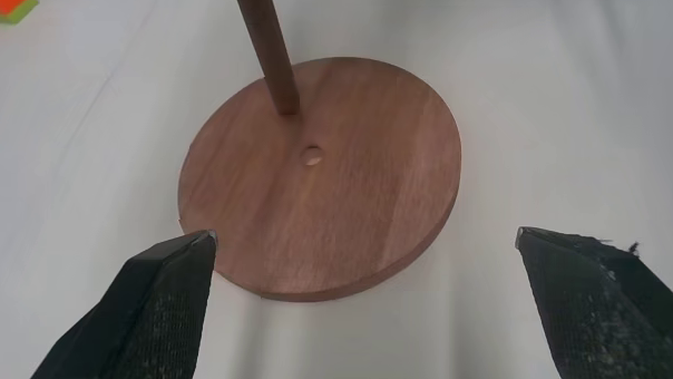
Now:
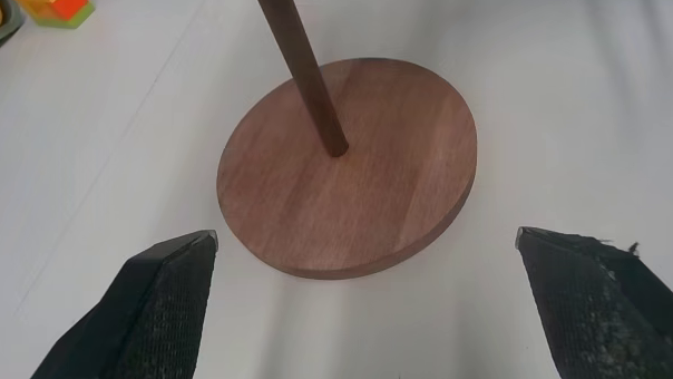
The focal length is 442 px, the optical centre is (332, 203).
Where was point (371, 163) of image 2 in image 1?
[348, 172]
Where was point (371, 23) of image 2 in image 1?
[342, 21]
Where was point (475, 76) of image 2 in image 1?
[454, 77]
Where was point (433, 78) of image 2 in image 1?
[412, 79]
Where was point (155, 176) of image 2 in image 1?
[108, 188]
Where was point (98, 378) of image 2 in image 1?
on the gripper
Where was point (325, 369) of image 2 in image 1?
out of view
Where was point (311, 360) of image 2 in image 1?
out of view
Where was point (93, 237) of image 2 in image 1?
[36, 259]
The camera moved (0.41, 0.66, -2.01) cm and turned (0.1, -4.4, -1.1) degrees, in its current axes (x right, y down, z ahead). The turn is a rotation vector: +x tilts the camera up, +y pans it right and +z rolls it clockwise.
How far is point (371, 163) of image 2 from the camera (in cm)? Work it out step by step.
Same point in image 1: (348, 172)
Lens distortion: small
Corrected for the turn = (348, 172) rotated by (-0.1, 4.4, 1.1) degrees = (383, 173)
Disparity in x = 383 − 371 = 12 px
Pixels from centre = 383 − 332 = 51 px
Depth = (focal length × move right − pixels from centre × move ahead) / disparity = (442 × 0.41 − 51 × (-2.01)) / 12 = (181.22 − (-102.51)) / 12 = 283.73 / 12 = 23.6 cm
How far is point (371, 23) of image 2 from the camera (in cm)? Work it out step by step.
Same point in image 1: (342, 21)
Lens distortion: small
Corrected for the turn = (342, 21) rotated by (-0.1, 4.4, 1.1) degrees = (380, 22)
Disparity in x = 380 − 371 = 9 px, too small to triangulate
Depth by eye ≈ 31.8 cm
